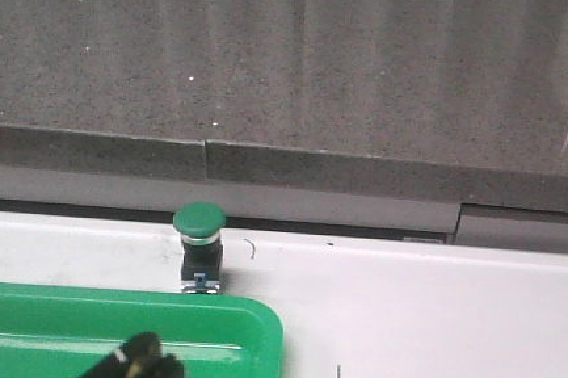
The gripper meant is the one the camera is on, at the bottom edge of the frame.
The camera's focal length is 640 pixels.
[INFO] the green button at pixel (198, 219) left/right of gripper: Left.
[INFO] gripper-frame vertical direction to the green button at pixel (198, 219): Down.
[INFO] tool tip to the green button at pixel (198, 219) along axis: 34.9 cm.
